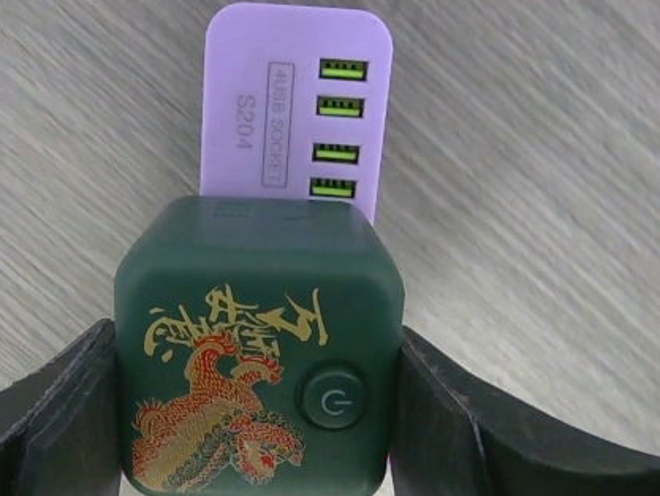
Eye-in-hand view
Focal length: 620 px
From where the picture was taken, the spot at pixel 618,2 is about 187 millimetres away.
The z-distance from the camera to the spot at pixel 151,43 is 188 millimetres.
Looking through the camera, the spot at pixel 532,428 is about 86 millimetres away.
